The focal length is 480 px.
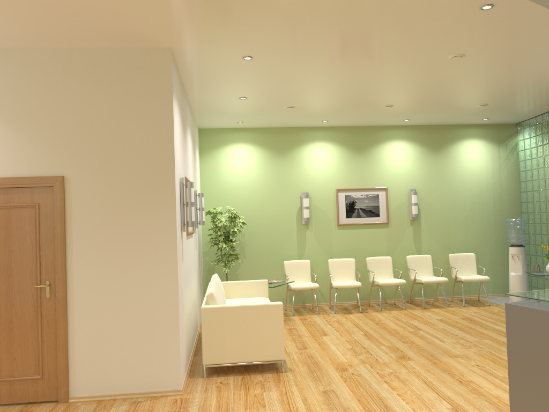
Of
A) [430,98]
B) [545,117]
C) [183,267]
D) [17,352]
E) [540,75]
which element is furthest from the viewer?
[545,117]

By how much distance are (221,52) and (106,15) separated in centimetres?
125

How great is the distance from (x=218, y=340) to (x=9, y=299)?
204cm

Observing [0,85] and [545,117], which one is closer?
[0,85]

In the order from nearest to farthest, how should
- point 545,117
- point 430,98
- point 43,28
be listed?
point 43,28 < point 430,98 < point 545,117

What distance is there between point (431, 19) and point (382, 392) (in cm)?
340

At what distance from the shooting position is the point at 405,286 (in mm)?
8993

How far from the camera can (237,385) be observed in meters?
4.74

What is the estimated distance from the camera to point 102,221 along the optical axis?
453 cm

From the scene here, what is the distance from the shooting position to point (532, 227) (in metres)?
8.91

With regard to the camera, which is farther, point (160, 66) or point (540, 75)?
point (540, 75)

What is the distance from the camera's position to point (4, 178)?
444 centimetres

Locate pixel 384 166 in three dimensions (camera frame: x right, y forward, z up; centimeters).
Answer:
(208, 903, 76)

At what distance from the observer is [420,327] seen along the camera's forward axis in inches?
272

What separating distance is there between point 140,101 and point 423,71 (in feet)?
10.9

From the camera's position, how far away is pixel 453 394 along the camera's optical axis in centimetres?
431

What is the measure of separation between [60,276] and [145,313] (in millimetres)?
856

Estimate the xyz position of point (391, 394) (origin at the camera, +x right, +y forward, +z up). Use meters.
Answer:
(1.07, 4.36, -1.73)

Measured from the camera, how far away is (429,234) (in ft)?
29.8

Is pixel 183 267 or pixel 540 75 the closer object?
pixel 183 267

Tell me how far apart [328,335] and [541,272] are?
12.9 ft

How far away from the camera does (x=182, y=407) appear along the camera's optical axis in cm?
422

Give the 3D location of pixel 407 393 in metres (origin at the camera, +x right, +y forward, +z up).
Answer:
(1.23, 4.37, -1.72)
